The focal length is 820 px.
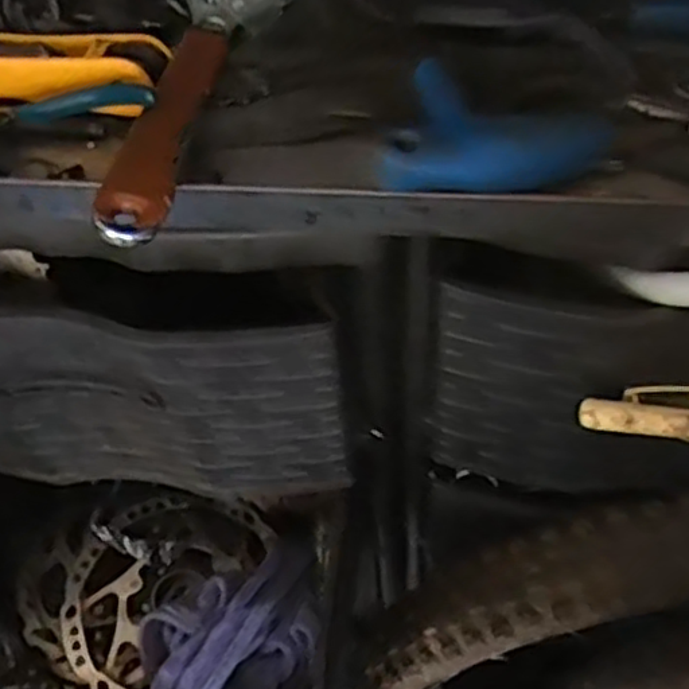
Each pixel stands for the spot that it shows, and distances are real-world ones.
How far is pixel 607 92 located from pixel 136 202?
0.731ft

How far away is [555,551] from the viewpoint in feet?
1.688

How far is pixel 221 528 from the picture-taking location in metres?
0.617

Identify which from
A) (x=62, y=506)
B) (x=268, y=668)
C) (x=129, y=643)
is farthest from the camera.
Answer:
(x=62, y=506)

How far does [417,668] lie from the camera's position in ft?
1.875

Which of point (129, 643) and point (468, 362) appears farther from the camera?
point (129, 643)

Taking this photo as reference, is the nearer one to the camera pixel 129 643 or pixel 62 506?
pixel 129 643

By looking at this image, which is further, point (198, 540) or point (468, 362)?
point (198, 540)

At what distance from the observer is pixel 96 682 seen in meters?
0.546

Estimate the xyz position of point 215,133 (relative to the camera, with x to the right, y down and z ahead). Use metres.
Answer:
(-0.062, -0.102, 0.397)

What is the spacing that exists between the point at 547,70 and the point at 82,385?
0.978 feet

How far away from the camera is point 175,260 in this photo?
0.404 meters

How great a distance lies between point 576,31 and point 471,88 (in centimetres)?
7.4

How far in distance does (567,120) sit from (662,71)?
0.072 m

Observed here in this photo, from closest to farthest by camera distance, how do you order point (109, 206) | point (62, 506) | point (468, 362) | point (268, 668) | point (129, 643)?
point (109, 206), point (468, 362), point (268, 668), point (129, 643), point (62, 506)

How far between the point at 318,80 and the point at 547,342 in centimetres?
17.8

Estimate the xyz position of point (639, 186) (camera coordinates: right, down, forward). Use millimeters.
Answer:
(133, -71, 361)

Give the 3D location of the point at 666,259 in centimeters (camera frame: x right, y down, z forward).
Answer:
(14.8, -3.9, 36.9)

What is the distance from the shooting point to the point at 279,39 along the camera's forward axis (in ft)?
1.446

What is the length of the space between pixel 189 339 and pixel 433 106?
16.7 centimetres

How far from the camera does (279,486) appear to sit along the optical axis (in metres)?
0.537

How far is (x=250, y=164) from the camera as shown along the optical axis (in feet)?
1.286

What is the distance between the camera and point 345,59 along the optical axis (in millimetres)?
421
